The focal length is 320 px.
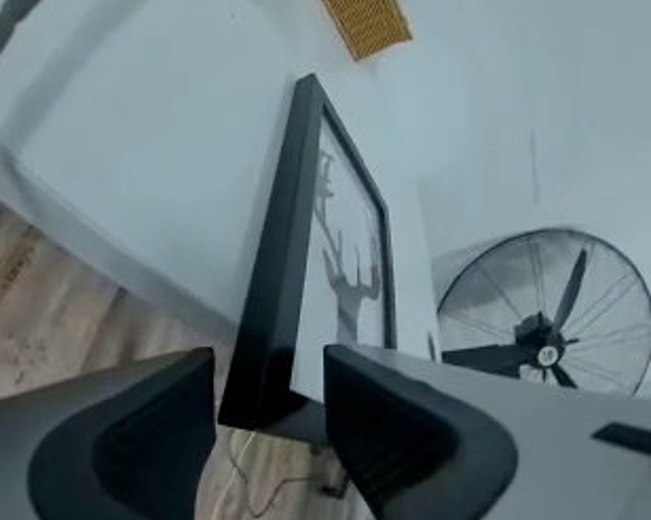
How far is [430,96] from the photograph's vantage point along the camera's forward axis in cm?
62.1

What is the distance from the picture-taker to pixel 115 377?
0.067 meters

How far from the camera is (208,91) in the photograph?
0.339 feet

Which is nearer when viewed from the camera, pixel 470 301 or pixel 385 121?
pixel 385 121

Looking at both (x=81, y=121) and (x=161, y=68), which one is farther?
(x=161, y=68)

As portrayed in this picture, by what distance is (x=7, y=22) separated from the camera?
3.1 cm

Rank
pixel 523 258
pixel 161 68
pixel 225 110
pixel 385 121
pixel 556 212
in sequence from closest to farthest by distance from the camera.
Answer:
pixel 161 68, pixel 225 110, pixel 385 121, pixel 556 212, pixel 523 258

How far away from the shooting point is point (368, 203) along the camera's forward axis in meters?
0.220

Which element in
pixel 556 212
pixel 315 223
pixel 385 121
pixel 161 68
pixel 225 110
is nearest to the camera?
pixel 161 68

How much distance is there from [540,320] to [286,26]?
1.174 meters

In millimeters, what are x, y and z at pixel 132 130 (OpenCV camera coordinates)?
(-52, -34, 71)

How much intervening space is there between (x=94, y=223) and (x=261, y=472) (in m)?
1.407

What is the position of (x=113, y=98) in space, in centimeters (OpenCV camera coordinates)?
(-5.6, -4.2, 6.5)

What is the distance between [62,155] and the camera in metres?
0.053

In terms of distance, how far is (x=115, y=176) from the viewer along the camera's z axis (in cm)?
6.6

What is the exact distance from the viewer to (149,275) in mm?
76

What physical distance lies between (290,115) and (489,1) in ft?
1.900

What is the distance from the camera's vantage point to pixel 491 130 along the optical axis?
26.73 inches

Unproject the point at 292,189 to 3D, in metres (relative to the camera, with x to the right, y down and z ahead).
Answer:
(-0.013, -0.029, 0.130)

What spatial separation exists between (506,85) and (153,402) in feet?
2.559

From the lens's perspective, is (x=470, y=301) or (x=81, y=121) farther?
(x=470, y=301)

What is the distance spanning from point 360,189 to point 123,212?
0.163m

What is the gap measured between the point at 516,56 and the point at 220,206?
2.348 feet
